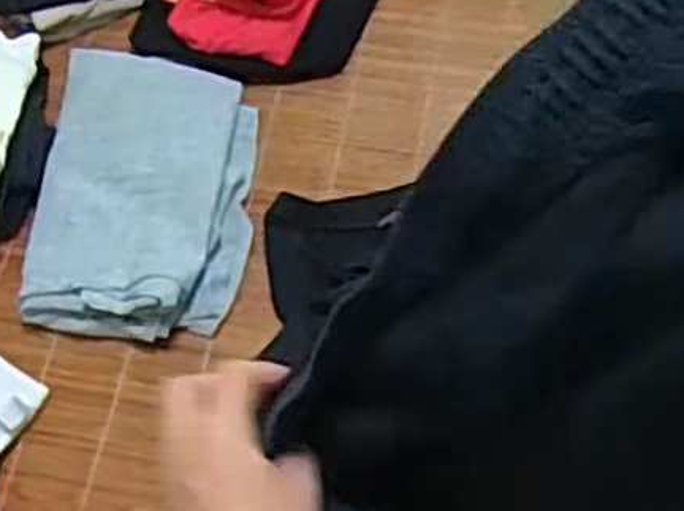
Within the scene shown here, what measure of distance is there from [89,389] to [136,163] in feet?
0.683

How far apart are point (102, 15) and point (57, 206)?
23.3 centimetres

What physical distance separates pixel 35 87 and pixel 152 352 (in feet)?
0.994

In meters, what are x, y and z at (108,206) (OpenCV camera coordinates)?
(-0.209, -0.044, 0.992)

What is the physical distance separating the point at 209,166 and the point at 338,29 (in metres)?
0.206

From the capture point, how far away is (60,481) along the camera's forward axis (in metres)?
0.921

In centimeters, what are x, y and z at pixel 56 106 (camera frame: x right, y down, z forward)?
(-27.7, -14.4, 107.1)

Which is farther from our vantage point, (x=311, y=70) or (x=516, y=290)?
(x=311, y=70)

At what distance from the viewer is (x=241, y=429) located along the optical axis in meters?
0.490

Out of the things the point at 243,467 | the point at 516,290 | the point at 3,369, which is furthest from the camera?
the point at 3,369

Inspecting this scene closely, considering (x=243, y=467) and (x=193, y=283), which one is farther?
(x=193, y=283)

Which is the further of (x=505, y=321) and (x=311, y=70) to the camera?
(x=311, y=70)

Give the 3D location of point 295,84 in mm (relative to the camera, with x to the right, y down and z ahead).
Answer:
(-46, -169, 1090)

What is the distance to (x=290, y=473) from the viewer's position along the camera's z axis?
1.570ft

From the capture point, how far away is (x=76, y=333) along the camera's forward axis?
98.1 centimetres

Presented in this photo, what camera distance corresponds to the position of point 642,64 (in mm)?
344

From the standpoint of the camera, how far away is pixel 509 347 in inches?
16.70

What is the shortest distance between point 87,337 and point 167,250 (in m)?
0.114

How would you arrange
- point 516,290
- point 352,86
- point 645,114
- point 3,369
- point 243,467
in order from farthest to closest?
point 352,86, point 3,369, point 243,467, point 516,290, point 645,114

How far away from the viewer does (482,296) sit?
410 millimetres

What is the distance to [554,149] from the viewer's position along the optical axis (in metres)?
0.367

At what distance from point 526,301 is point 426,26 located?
0.751 m

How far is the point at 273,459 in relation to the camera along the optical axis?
1.574 feet
